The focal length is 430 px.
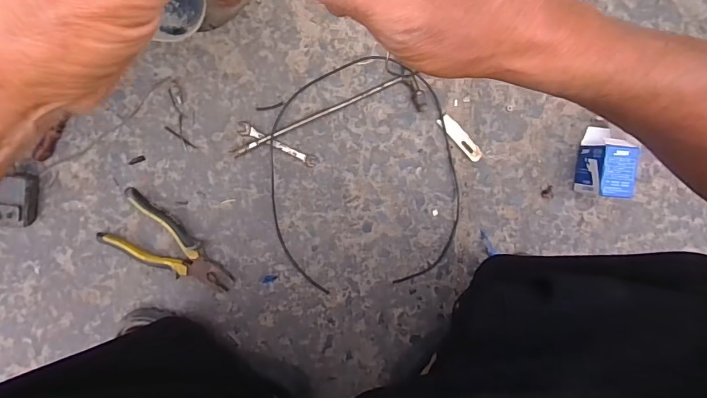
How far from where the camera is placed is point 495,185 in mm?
630

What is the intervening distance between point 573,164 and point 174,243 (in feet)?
1.95

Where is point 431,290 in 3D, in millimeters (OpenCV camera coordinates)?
(118, 137, 646)

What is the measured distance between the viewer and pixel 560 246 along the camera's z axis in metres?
0.65

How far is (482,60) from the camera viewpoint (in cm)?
17.7

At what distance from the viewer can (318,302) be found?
25.32 inches

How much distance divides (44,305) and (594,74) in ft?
2.43

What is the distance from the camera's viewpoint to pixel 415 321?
65.1cm

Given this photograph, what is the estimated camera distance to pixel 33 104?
159 millimetres

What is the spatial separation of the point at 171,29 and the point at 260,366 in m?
0.45

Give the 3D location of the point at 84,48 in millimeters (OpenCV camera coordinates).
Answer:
(-88, -50, 142)

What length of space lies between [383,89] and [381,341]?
1.228 feet

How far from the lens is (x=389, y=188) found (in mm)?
627

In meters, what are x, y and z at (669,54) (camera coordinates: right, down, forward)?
(0.138, -0.063, 0.182)

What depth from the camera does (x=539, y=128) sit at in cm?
62.7

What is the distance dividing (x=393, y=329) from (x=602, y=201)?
37.1 centimetres

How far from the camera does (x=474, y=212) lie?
635mm

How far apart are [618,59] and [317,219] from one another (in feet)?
1.59
